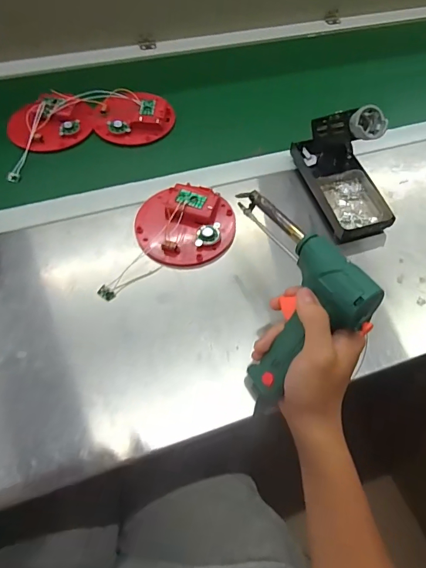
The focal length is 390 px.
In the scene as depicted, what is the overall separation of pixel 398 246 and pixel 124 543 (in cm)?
49.4

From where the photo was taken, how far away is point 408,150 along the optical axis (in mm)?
563

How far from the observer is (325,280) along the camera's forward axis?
0.326 meters

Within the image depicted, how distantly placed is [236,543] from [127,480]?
15.3cm

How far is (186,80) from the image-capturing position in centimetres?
85.2

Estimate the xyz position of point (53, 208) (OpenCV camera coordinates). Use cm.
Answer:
(-20.1, -9.8, 51.1)

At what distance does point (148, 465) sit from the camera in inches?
20.59

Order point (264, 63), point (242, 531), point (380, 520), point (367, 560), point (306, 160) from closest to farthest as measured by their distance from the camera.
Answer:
point (367, 560) → point (242, 531) → point (306, 160) → point (264, 63) → point (380, 520)

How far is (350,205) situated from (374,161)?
11.1cm

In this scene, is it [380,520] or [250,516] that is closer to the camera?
[250,516]

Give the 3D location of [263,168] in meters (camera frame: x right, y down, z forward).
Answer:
(0.074, -0.170, 0.553)

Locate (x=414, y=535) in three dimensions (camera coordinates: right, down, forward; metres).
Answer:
(0.501, 0.619, 0.952)

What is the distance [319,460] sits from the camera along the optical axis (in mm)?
339

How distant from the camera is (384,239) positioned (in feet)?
1.617

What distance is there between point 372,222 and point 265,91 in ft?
1.826

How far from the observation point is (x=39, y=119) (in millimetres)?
579

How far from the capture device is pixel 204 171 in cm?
53.8

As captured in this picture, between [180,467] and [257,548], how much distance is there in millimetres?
140

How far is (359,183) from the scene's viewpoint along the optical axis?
0.513m

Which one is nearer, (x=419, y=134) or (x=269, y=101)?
(x=419, y=134)

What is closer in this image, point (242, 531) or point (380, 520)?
point (242, 531)

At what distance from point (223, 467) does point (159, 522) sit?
0.121 meters

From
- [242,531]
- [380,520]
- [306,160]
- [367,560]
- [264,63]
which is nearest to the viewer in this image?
[367,560]
